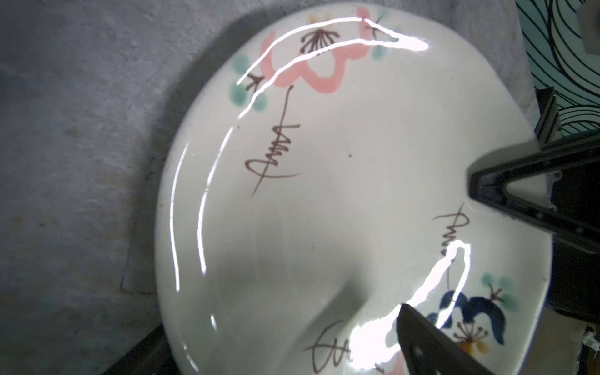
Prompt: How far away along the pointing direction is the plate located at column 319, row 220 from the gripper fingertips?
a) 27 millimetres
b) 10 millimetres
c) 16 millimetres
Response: a)

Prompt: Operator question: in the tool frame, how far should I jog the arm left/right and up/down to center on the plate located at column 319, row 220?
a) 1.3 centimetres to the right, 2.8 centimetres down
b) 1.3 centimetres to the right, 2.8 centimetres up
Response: b)

